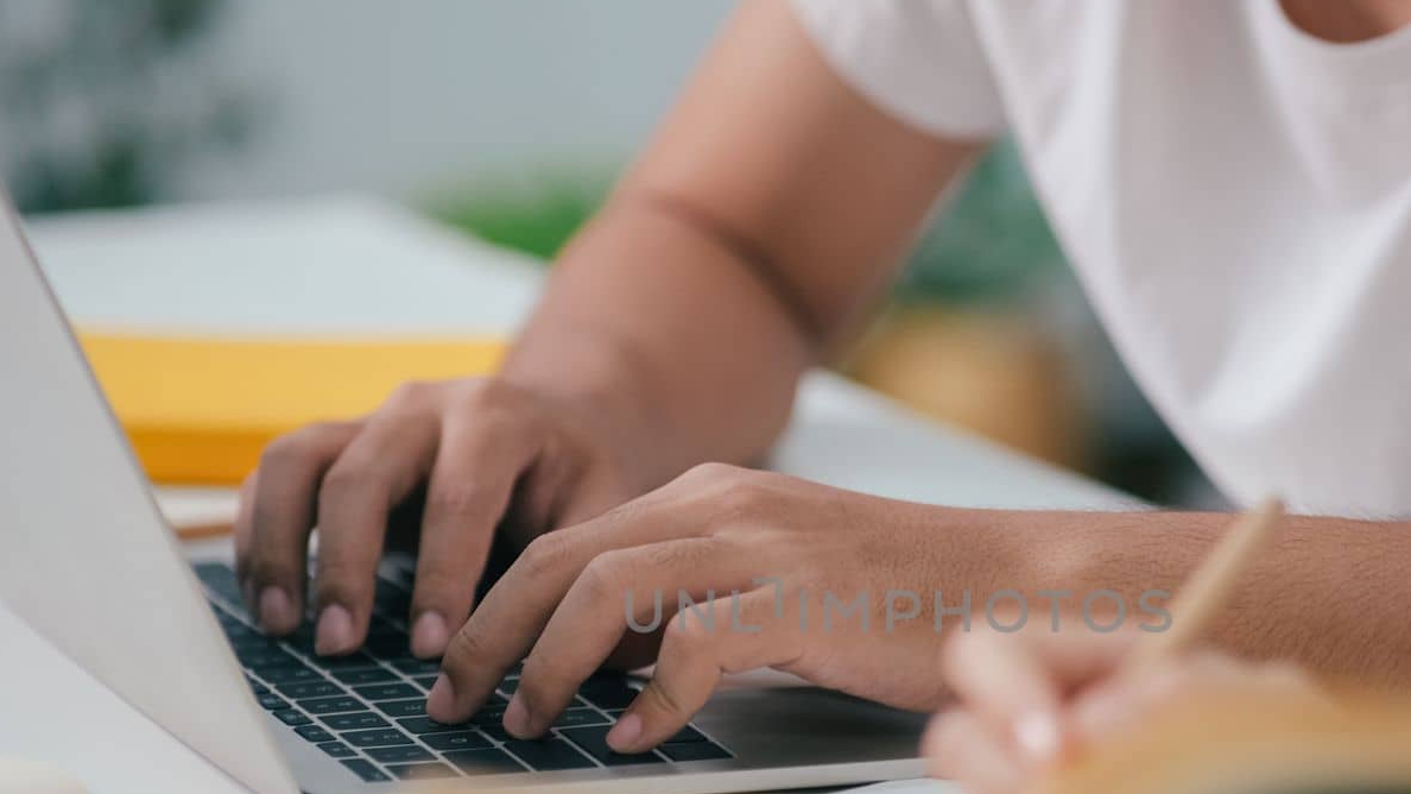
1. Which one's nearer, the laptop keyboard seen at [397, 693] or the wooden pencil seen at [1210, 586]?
wooden pencil
